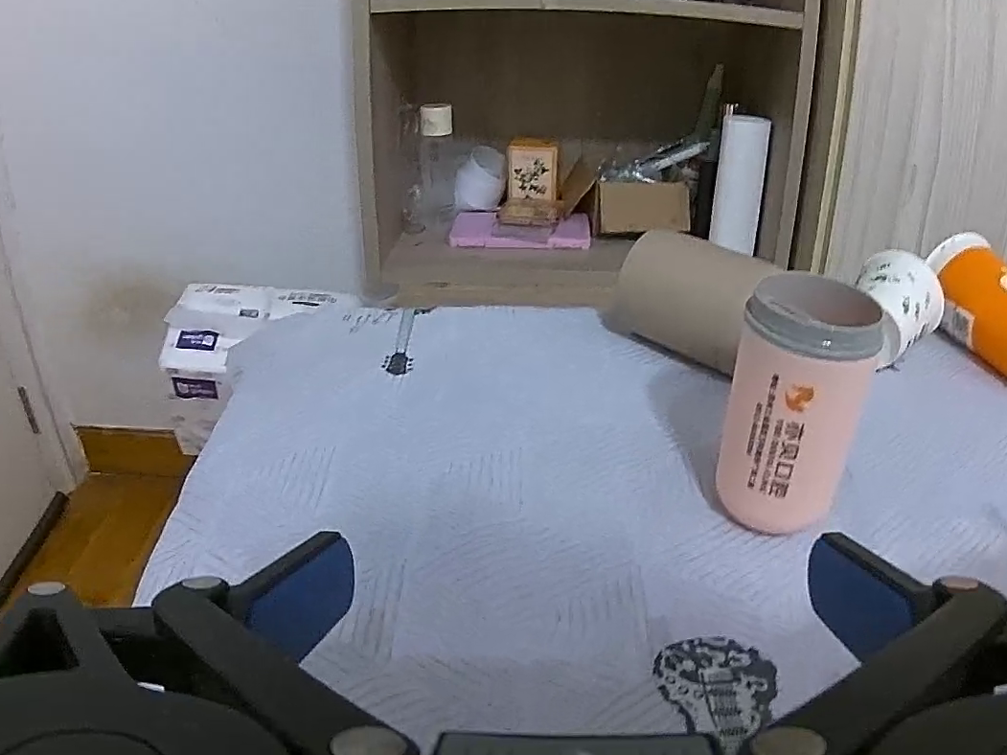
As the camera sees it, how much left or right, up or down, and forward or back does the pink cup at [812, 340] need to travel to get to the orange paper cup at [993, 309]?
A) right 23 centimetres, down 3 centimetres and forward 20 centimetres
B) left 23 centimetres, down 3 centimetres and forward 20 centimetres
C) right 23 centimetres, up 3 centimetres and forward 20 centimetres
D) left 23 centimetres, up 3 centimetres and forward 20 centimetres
C)
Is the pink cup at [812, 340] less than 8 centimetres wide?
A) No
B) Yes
B)
